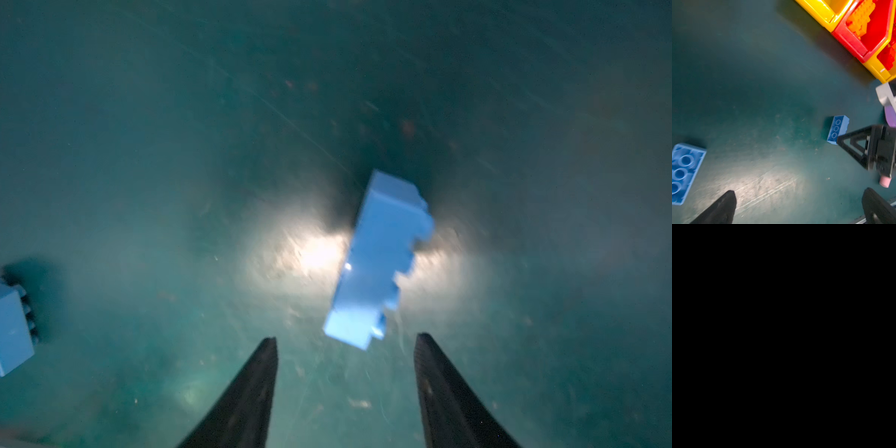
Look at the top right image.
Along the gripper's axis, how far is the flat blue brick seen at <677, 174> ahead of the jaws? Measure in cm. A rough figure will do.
5 centimetres

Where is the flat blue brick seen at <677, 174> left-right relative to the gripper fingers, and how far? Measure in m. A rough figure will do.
left by 0.15 metres

